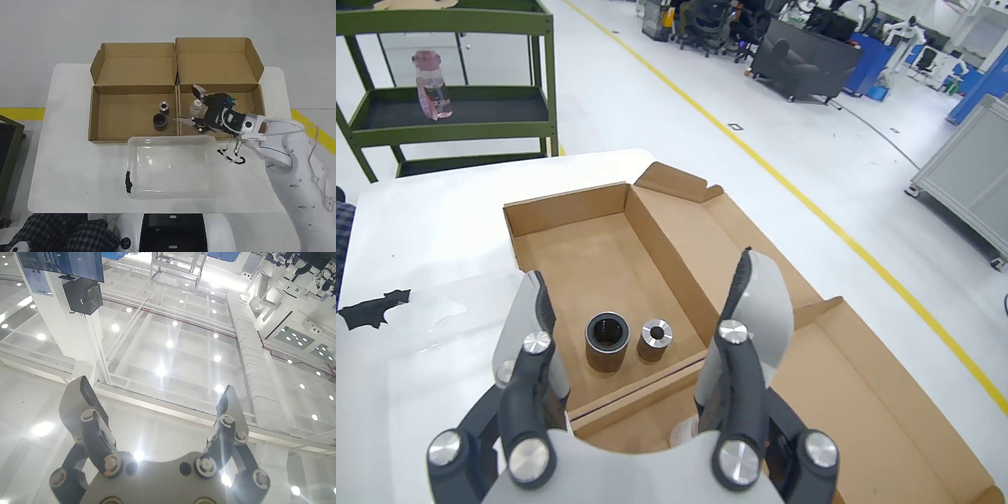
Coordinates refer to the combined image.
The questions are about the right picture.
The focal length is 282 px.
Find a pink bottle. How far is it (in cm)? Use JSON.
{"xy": [432, 90], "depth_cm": 92.5}
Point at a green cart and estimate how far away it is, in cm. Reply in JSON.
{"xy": [450, 132], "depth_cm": 87.6}
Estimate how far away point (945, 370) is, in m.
1.12
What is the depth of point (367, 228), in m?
0.44
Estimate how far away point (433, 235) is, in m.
0.45
